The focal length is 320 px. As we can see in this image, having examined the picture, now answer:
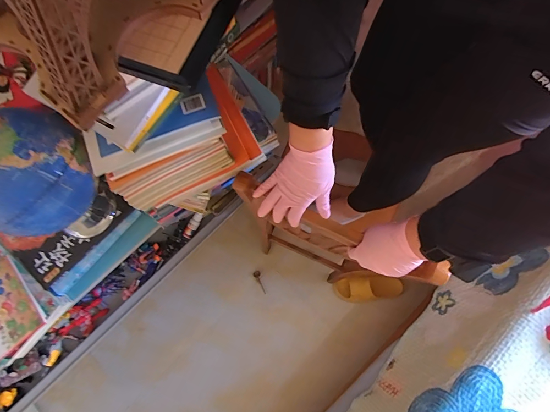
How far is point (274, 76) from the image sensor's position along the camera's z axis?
1483 millimetres

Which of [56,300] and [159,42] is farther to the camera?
[56,300]

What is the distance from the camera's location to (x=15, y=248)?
1.915ft

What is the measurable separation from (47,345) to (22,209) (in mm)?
414

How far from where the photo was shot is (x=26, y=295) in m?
0.54

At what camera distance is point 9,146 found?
0.39 m

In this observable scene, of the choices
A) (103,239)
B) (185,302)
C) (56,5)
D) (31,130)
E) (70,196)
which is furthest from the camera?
(185,302)

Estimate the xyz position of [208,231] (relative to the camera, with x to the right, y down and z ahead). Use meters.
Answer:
(-0.163, 0.061, 0.748)

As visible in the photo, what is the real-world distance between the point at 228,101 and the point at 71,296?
483 millimetres

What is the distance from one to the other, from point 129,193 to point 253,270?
36.07 inches

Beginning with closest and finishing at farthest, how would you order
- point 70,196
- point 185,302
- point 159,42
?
point 159,42 < point 70,196 < point 185,302

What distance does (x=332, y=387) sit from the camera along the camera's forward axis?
1189 millimetres

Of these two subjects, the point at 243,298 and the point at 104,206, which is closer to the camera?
the point at 104,206

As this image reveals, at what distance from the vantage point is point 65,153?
43.1cm

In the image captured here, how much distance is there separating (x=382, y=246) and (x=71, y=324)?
67.7cm

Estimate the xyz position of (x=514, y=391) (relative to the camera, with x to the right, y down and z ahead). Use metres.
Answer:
(0.470, 0.372, 0.673)

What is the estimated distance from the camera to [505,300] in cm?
77.9

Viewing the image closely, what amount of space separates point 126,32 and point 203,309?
114.1 centimetres

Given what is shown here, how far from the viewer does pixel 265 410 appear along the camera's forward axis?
1.16m

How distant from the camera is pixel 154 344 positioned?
3.858ft

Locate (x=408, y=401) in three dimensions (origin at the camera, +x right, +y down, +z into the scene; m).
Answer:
(0.292, 0.435, 0.726)

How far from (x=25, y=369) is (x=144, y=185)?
0.52 meters

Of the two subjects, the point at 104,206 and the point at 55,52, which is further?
the point at 104,206
